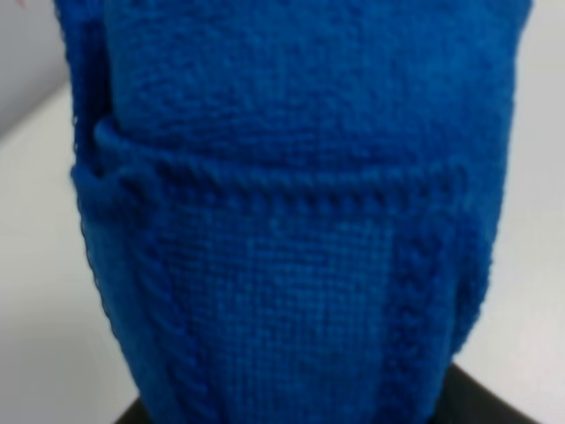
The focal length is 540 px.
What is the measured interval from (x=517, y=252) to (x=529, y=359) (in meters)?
0.053

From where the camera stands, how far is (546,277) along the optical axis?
10.38 inches

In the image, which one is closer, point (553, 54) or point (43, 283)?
point (43, 283)

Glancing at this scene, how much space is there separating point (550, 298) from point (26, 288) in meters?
0.247

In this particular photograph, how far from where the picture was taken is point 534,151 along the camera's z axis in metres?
0.298

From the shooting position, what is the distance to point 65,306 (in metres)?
0.249

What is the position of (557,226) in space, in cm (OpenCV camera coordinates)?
(14.1, 0.9, 27.7)

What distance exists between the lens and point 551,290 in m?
0.261

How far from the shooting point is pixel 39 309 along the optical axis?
248 mm

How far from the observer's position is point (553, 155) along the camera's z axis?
297 mm

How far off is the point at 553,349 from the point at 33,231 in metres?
0.251

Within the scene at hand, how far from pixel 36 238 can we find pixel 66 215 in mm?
18

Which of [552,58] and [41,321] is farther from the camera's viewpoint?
[552,58]

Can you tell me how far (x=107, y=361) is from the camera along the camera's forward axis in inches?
9.40

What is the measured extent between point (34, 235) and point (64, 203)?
0.070 ft

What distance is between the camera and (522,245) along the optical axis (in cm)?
27.1

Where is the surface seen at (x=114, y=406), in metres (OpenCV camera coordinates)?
(-0.070, 0.083, 0.229)

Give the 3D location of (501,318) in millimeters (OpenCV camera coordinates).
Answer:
(103, 51, 253)

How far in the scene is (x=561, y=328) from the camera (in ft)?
0.827

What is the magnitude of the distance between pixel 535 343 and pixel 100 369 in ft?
0.642

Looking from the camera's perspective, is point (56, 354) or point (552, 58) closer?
point (56, 354)
